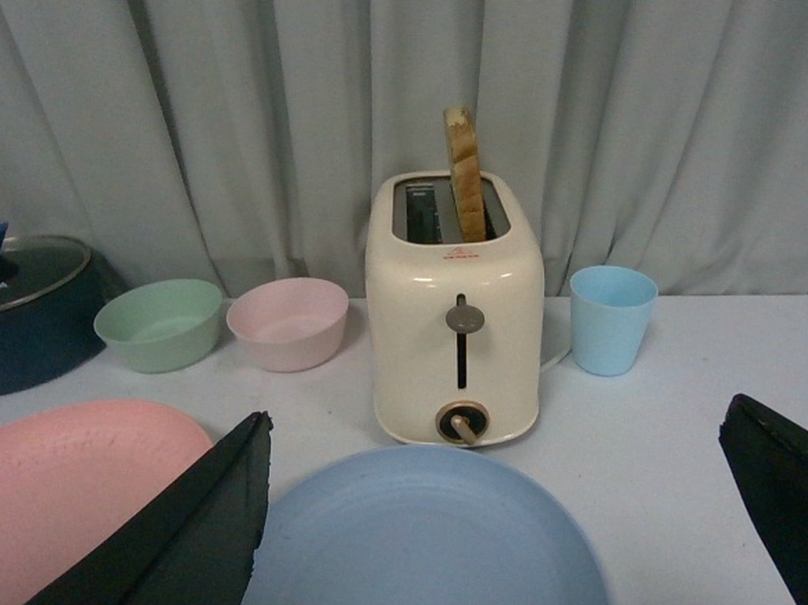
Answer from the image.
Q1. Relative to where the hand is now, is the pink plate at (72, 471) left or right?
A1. left

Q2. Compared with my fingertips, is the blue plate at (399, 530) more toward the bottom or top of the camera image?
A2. bottom

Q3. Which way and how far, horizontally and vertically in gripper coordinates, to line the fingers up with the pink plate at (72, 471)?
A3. left 28.0 cm and down 25.7 cm

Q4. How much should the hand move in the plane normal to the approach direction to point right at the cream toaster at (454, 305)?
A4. right 0.7 cm and down 11.8 cm

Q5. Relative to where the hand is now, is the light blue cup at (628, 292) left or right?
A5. right

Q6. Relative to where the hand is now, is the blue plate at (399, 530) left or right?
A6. left

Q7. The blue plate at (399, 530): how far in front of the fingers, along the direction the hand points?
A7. 16.2 cm

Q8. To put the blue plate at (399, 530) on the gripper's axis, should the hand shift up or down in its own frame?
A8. down

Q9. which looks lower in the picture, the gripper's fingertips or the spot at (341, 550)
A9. the spot at (341, 550)

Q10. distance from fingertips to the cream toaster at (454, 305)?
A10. 25.8 cm

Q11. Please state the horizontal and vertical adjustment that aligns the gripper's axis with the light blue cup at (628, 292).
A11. right 17.5 cm and down 18.7 cm

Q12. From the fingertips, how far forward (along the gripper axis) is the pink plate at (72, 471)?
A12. 21.5 cm

